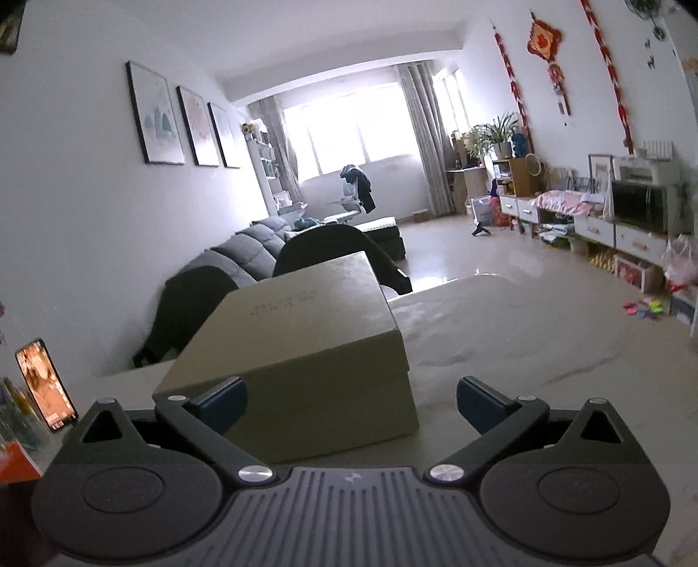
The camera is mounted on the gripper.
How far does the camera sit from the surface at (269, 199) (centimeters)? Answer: ~357.9 centimeters.
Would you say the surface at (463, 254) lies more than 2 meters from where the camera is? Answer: Yes.
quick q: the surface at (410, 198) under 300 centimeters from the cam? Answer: No.
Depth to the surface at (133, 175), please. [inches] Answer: ~47.0 inches.
